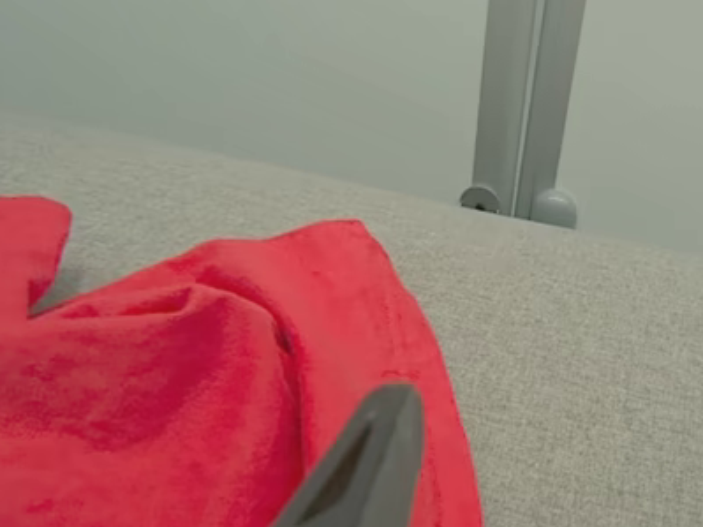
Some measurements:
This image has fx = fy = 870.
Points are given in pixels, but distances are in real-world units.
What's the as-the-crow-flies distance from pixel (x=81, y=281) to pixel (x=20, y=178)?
From pixel (x=81, y=281) to pixel (x=20, y=178) it is 10.1 cm.
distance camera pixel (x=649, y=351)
The distance between the lens and pixel (x=649, y=351) is 31.3 cm.
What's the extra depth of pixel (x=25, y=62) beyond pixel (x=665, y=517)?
Relative to pixel (x=665, y=517), pixel (x=25, y=62) is further back by 62.4 cm.
